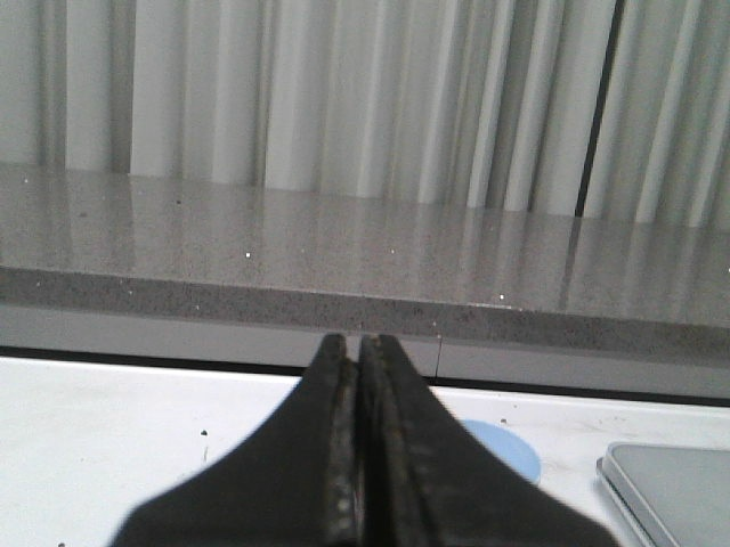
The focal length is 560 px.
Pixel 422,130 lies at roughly 116.3cm from the camera.
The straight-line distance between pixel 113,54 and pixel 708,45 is 120.1cm.
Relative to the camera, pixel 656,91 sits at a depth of 116.0cm.
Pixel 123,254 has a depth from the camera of 63.4cm.
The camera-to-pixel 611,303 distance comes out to 63.4cm.
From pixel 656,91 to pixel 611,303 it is 72.6cm.
